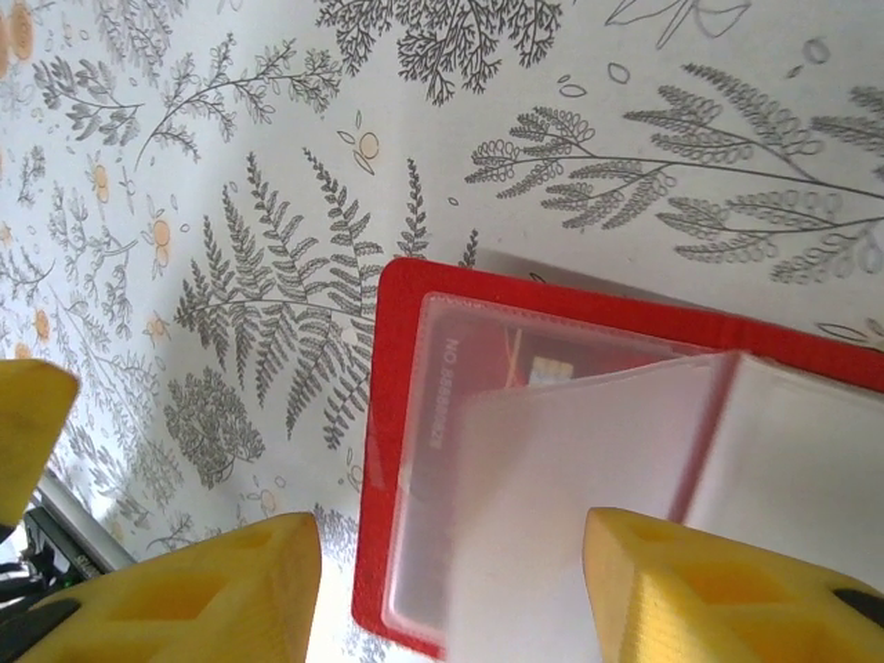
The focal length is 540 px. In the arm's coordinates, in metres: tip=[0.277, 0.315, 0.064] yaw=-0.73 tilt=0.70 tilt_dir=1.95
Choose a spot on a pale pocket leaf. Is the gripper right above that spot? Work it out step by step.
Pale pocket leaf: pixel (567, 484)
Where the gripper would land: (544, 470)
Error right in the picture ≈ 0.005 m
Error up in the picture ≈ -0.002 m
Picture right, in the arm's axes = (cos(yaw), sin(yaw)) = (cos(-0.73), sin(-0.73)) = (0.745, -0.667)
Picture up, in the arm's axes = (-sin(yaw), cos(yaw)) = (0.667, 0.745)
Move = error right × picture right + error up × picture up = 0.005 × (0.745, -0.667) + (-0.002) × (0.667, 0.745) = (0.002, -0.005) m
Target = tip + move = (0.277, 0.315) + (0.002, -0.005) = (0.279, 0.310) m
Distance to move = √(0.002² + (-0.005)²) = 0.005 m
Lined up (within 0.02 m)? 0.005 < 0.02, so yes
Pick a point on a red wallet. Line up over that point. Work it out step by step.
Red wallet: pixel (401, 346)
Where the gripper would land: (544, 470)
Error right in the picture ≈ -0.027 m
Error up in the picture ≈ 0.029 m
Picture right, in the arm's axes = (cos(yaw), sin(yaw)) = (cos(-0.73), sin(-0.73)) = (0.745, -0.667)
Picture up, in the arm's axes = (-sin(yaw), cos(yaw)) = (0.667, 0.745)
Move = error right × picture right + error up × picture up = -0.027 × (0.745, -0.667) + 0.029 × (0.667, 0.745) = (-0.001, 0.040) m
Target = tip + move = (0.277, 0.315) + (-0.001, 0.040) = (0.276, 0.355) m
Distance to move = √((-0.001)² + 0.040²) = 0.040 m
Lined up already (within 0.02 m)? 0.040 ≥ 0.02, so no
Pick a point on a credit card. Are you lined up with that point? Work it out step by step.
Credit card: pixel (540, 366)
Where the gripper would land: (544, 470)
Error right in the picture ≈ 0.000 m
Error up in the picture ≈ 0.024 m
Picture right, in the arm's axes = (cos(yaw), sin(yaw)) = (cos(-0.73), sin(-0.73)) = (0.745, -0.667)
Picture up, in the arm's axes = (-sin(yaw), cos(yaw)) = (0.667, 0.745)
Move = error right × picture right + error up × picture up = 0.000 × (0.745, -0.667) + 0.024 × (0.667, 0.745) = (0.016, 0.018) m
Target = tip + move = (0.277, 0.315) + (0.016, 0.018) = (0.293, 0.333) m
Distance to move = √(0.016² + 0.018²) = 0.024 m
Lined up (within 0.02 m)? 0.024 ≥ 0.02, so no
